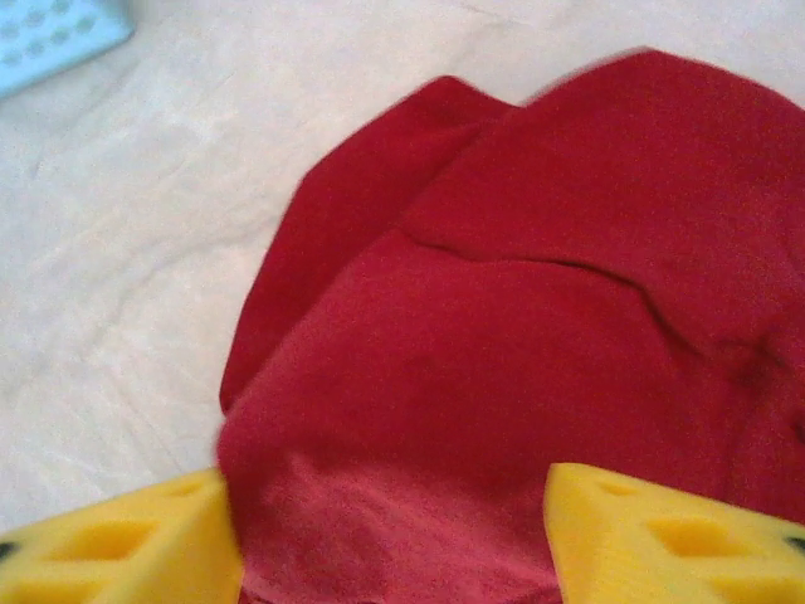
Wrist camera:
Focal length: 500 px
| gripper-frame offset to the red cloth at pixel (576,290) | Right: 59 mm, up: 5 mm and forward: 80 mm |
